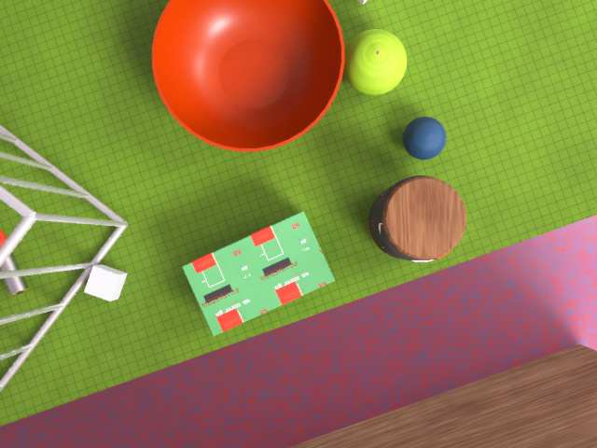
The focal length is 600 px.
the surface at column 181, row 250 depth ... 62.1 centimeters.
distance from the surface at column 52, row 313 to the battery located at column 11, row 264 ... 6.4 centimeters.
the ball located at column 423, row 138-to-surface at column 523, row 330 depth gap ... 79.0 centimeters.
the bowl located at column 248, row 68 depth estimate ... 62.1 centimeters.
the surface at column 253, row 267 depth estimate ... 55.0 centimeters.
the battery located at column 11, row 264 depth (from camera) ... 60.8 centimeters.
